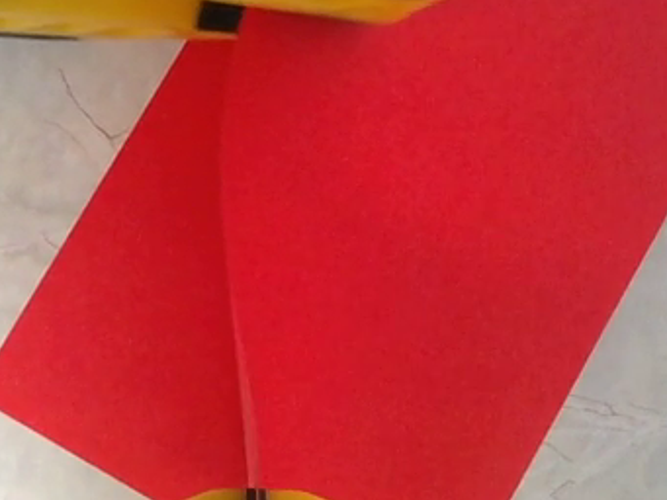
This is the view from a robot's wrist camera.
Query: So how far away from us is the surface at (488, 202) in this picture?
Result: 15.0 centimetres
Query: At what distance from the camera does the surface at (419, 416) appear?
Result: 14.5 centimetres
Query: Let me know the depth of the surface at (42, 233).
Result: 13.7 centimetres
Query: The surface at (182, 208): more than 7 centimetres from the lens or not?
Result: yes
